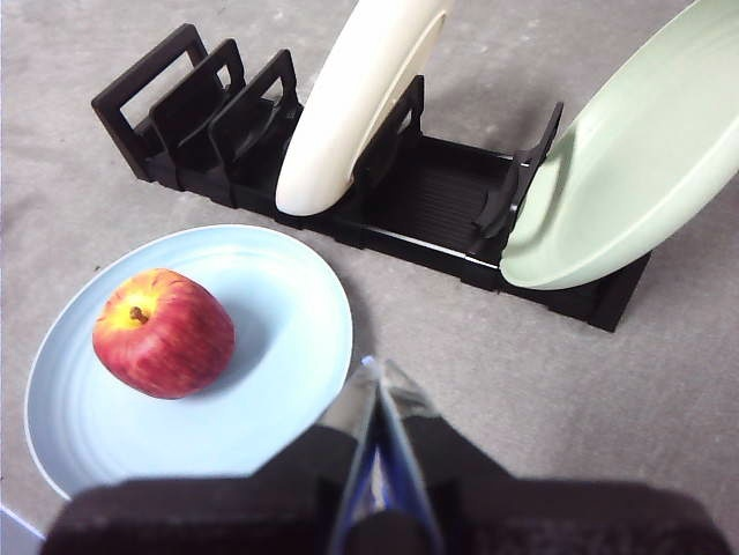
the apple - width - 0.074 m
